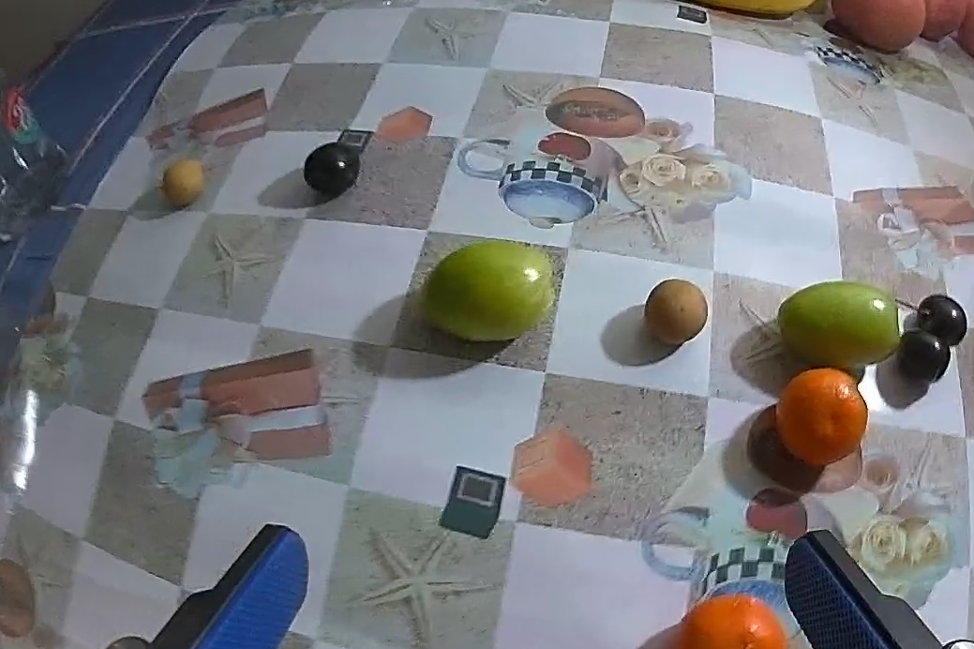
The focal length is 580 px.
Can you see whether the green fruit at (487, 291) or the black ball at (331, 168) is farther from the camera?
black ball
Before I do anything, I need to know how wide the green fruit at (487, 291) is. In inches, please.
2.0
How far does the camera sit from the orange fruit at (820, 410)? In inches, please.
7.5
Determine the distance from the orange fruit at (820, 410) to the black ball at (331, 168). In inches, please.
9.5
